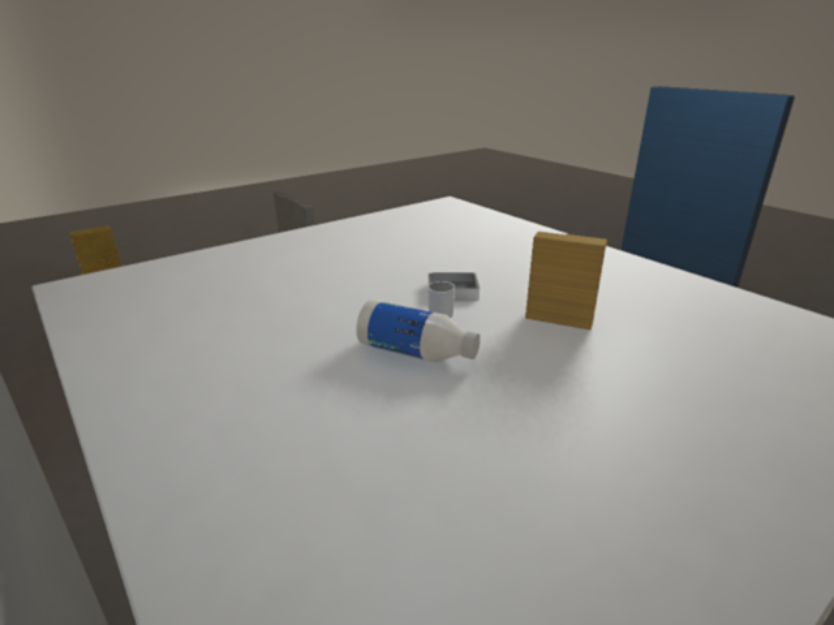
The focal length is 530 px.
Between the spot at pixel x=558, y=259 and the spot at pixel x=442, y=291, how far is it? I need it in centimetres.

16.0

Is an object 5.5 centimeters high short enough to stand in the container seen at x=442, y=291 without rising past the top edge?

no

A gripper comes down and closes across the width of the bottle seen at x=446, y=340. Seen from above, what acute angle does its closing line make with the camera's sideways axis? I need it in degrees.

65

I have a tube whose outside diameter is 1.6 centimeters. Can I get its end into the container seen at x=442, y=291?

yes

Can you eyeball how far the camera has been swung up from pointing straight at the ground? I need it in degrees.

63

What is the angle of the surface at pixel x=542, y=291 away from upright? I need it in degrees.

0

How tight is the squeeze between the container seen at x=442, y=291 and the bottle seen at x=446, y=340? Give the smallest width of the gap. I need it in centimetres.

5.9

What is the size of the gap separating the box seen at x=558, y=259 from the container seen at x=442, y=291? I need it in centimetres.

9.5

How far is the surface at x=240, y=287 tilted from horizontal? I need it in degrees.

0

